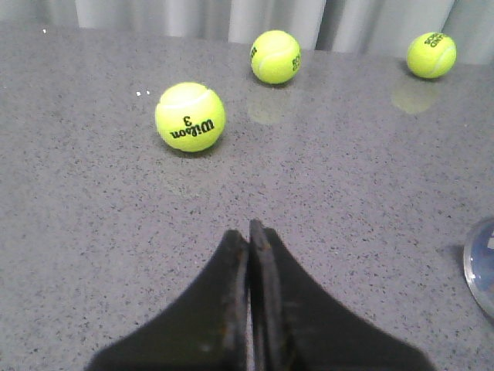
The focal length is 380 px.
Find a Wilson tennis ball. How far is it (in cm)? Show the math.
Pixel: (431, 56)
Edges: (431, 32), (431, 78)
Size in the image = 78 - 32 = 46 px
Actual size ≈ 6.5 cm
Depth = focal length · actual size / size in the image = 380 · 6.5 / 46 = 53.7 cm
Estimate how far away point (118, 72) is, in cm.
50.9
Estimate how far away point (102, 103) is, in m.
0.448
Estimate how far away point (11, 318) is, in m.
0.249
